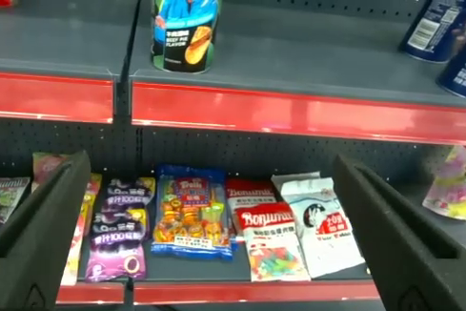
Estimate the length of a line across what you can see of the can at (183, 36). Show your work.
Actual span: about 5.9 cm
Edges: (152, 36), (214, 36)
Apparent span = 214 - 152 = 62 px
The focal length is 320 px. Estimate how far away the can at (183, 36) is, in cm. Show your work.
Distance = focal length * actual span / apparent span = 320 * 5.9 / 62 = 30.5 cm
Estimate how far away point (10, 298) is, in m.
0.068
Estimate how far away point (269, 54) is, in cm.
37.5
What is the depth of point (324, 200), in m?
0.727
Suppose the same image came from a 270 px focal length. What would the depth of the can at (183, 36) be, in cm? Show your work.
Distance = focal length * actual span / apparent span = 270 * 5.9 / 62 = 25.7 cm
